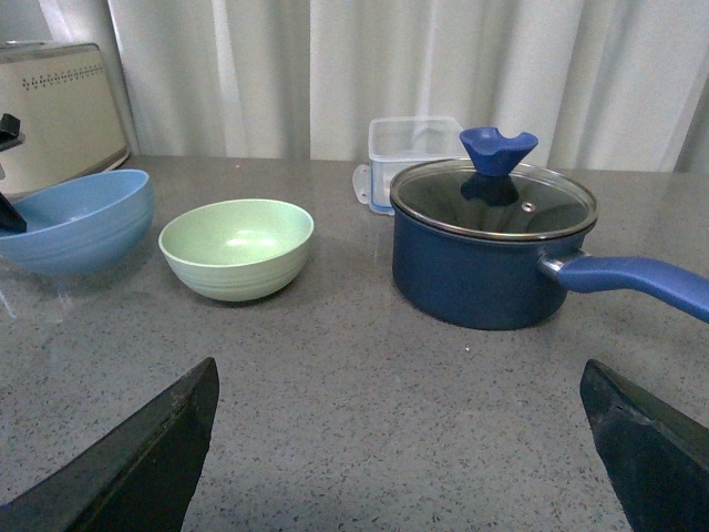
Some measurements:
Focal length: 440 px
**To put the green bowl at x=237, y=249 where the blue bowl at x=86, y=221 is, should it go right or left in the photo?**
Left.

**Does 500 millimeters of forward motion overshoot the green bowl at x=237, y=249, in terms of where the gripper's fingertips end up? (yes/no)**
Yes.

**Will the fingertips go beyond the blue bowl at x=86, y=221 if the gripper is pushed forward 460 millimeters? (yes/no)**
Yes.

